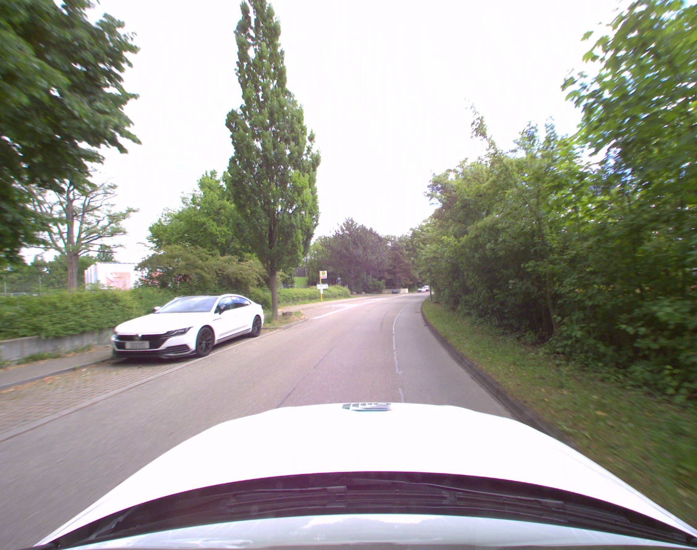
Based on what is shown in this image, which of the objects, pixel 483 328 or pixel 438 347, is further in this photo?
pixel 483 328

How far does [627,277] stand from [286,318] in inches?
474

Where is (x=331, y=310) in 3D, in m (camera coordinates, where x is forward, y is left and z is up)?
(21.39, 1.21, -2.51)

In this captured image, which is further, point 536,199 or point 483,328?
point 483,328

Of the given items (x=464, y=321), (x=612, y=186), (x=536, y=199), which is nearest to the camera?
(x=612, y=186)

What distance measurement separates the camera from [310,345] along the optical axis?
27.2 feet

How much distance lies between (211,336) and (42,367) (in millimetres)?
2984

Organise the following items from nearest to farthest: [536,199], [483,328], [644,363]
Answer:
1. [644,363]
2. [536,199]
3. [483,328]

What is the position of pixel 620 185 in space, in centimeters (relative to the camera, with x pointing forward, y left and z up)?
(402, -374, 121)

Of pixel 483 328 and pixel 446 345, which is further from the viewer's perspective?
pixel 483 328

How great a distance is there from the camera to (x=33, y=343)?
6.70 m

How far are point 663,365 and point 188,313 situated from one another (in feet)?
28.9

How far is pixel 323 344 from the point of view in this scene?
8.42 metres

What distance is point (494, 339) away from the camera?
24.8 ft

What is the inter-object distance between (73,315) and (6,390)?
11.1ft

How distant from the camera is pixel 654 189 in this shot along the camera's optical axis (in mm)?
3701

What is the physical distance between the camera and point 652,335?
170 inches

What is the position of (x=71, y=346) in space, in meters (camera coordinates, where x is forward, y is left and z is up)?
(7.48, 6.64, -1.71)

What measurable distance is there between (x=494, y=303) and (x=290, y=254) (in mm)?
9304

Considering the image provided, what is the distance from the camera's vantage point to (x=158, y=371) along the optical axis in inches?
225

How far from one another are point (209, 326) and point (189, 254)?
8.32 metres

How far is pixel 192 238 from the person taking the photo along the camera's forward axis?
2418 cm

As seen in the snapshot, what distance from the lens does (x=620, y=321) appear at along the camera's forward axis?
13.3ft
